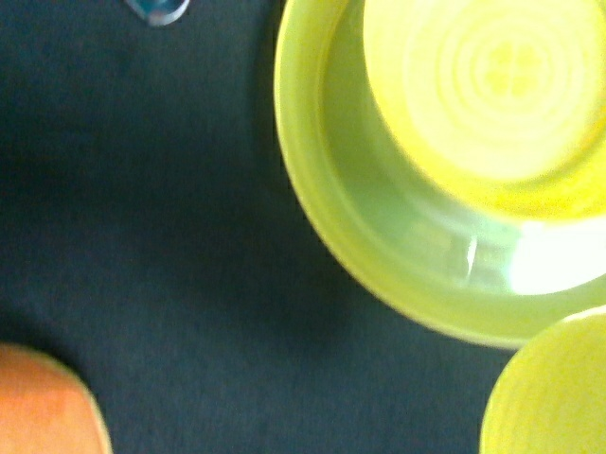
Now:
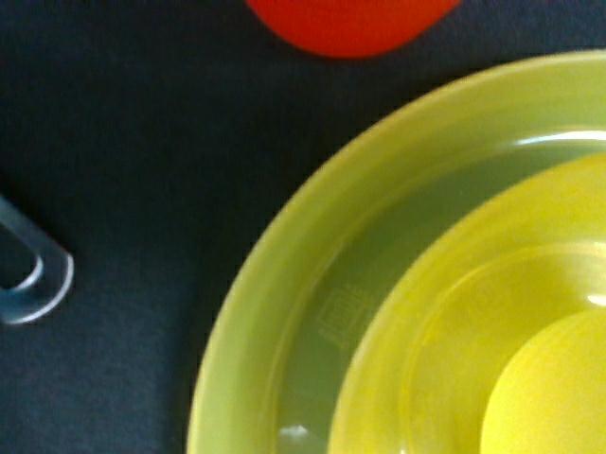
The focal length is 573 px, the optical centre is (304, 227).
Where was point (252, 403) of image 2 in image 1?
[308, 74]
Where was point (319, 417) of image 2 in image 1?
[351, 89]
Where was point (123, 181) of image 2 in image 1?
out of view
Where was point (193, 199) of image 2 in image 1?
out of view
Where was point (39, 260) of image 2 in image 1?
out of view
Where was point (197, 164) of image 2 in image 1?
out of view
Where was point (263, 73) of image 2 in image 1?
out of view
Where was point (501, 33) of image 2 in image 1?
out of view
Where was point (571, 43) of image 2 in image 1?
out of view
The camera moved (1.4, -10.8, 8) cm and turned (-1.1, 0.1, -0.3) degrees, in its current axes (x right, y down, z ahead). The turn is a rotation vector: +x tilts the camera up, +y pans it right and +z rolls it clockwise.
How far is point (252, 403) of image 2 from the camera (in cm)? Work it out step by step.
Match in image 1: (308, 74)
Lens distortion: small
Corrected for the turn = (308, 74) rotated by (1.1, -0.1, 0.3) degrees = (308, 62)
Shift in y = 62 − 403 = -341 px
Pixels from centre = 62 − 227 = -165 px
Depth = (focal length × move down − pixels from centre × move ahead) / shift = (573 × (-10.8) − (-165) × 8) / (-341) = (-6188.4 − (-1320)) / (-341) = -4868.4 / (-341) = 14.3 cm
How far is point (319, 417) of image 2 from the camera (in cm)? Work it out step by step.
Match in image 1: (351, 89)
Lens distortion: small
Corrected for the turn = (351, 89) rotated by (1.1, -0.1, 0.3) degrees = (351, 78)
Shift in y = 78 − 417 = -339 px
Pixels from centre = 78 − 227 = -149 px
Depth = (focal length × move down − pixels from centre × move ahead) / shift = (573 × (-10.8) − (-149) × 8) / (-339) = (-6188.4 − (-1192)) / (-339) = -4996.4 / (-339) = 14.7 cm
